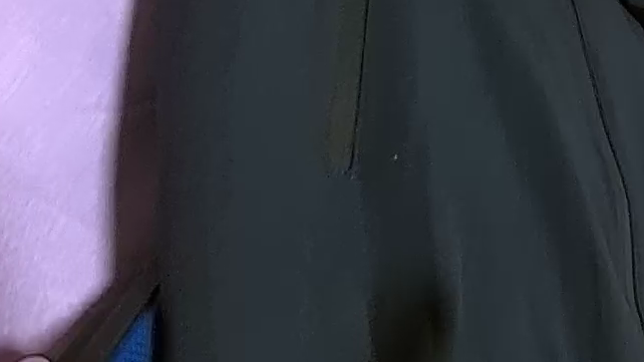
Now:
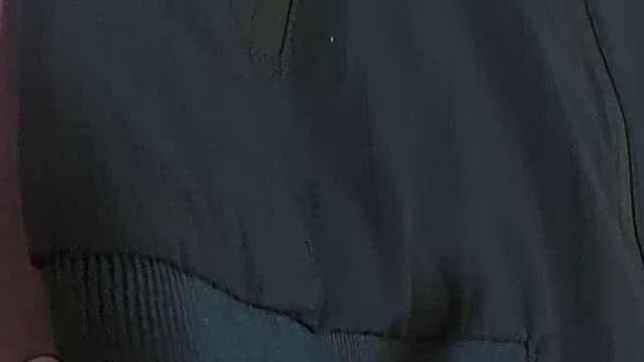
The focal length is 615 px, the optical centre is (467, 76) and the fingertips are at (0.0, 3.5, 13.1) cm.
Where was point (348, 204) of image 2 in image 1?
[406, 299]
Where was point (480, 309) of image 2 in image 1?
out of view
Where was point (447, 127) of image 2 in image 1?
[483, 218]
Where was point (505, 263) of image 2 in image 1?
[532, 340]
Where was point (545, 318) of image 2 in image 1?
out of view
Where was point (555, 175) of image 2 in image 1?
[572, 255]
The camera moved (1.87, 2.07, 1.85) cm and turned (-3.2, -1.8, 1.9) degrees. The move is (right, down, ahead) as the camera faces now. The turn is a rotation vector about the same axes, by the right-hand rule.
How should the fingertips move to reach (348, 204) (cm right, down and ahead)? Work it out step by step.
In image 1: (406, 299)
Lens distortion: small
Without the rotation = (406, 299) rotated by (3.2, 1.8, -1.9) degrees = (433, 262)
Disparity in x = 433 − 348 = 85 px
Pixels from centre = 433 − 467 = -34 px
Depth = (focal length × move right − pixels from centre × move ahead) ÷ disparity = (615 × 1.87 − (-34) × 1.85) ÷ 85 = (1150.05 − (-62.9)) ÷ 85 = 1212.95 ÷ 85 = 14.3 cm
Right of the camera = (x − centre x) × depth ÷ focal length = (348 − 467) × 14.3 ÷ 615 = -2.8 cm
Down from the camera = (y − centre y) × depth ÷ focal length = (204 − 76) × 14.3 ÷ 615 = 3.0 cm
From the fingertips = (right, down, depth) − fingertips = (-2.8, 3.0, 14.3) − (0.0, 3.5, 13.1) = (-2.8, -0.5, 1.2) cm
Between the fingers? maybe
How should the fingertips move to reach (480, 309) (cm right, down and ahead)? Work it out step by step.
In image 1: out of view, so can't triangulate
Depth by eye ≈ 15.6 cm
Right of the camera ≈ 0.3 cm
Down from the camera ≈ 6.2 cm
From the fingertips = (right, down, depth) − fingertips = (0.3, 6.2, 15.6) − (0.0, 3.5, 13.1) = (0.3, 2.7, 2.5) cm
Between the fingers? no
